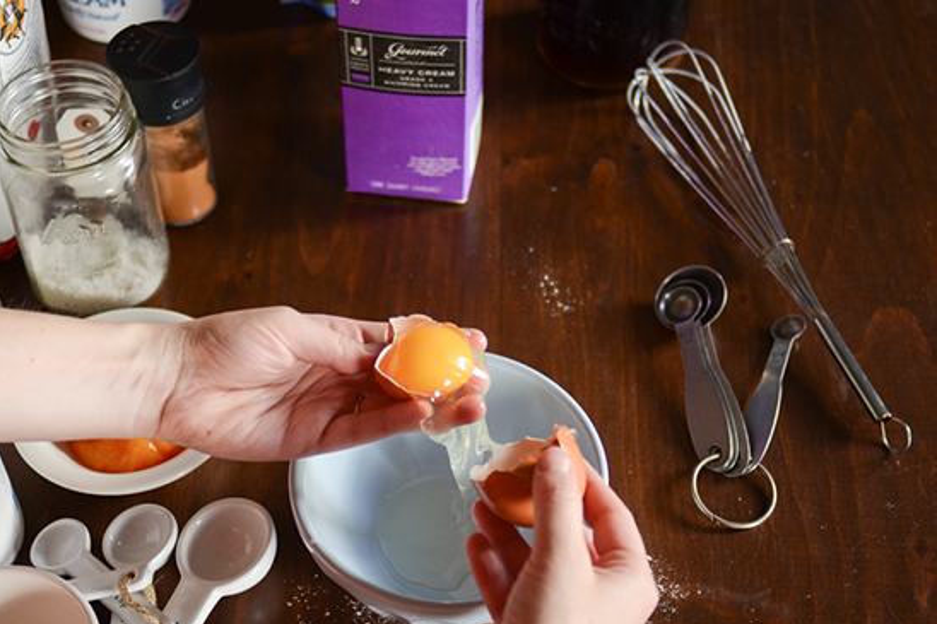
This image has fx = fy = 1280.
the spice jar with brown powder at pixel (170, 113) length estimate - 10.3 cm.
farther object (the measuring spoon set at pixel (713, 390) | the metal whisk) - The metal whisk.
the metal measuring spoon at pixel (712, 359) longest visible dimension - 10.2 cm.
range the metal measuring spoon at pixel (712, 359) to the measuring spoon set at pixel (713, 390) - 2.1 cm.
